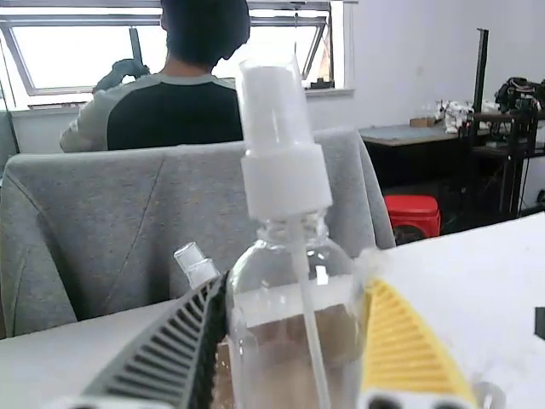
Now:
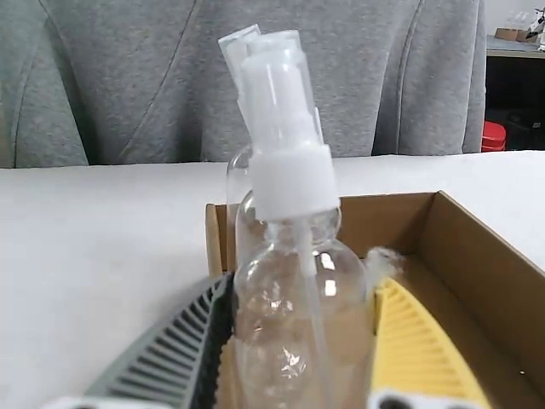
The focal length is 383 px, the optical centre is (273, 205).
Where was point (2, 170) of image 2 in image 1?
[8, 340]
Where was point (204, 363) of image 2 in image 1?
on the gripper
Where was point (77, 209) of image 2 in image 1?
[76, 363]
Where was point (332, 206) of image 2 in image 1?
moved
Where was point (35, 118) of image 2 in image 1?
[31, 290]
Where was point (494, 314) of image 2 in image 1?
hidden
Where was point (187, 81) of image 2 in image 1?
[153, 240]
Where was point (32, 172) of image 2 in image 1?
[33, 337]
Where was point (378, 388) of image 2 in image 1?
on the gripper
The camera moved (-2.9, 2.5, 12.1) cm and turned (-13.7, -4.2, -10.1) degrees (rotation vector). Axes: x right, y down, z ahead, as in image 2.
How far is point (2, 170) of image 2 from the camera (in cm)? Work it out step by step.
Match in image 1: (8, 340)
Lens distortion: small
Corrected for the turn = (8, 340) rotated by (13.7, 4.2, 10.1) degrees = (46, 199)
Shift in x = 46 - 2 = 44 px
Pixels from centre = 46 - 273 = -227 px
Depth = (focal length × move right - pixels from centre × move ahead) / shift = (383 × (-2.9) - (-227) × 12.1) / 44 = (-1110.7 - (-2746.7)) / 44 = 1636 / 44 = 37.2 cm
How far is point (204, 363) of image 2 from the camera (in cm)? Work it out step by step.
Match in image 1: it moves with the camera, so can't triangulate
Estimated depth ≈ 8.9 cm
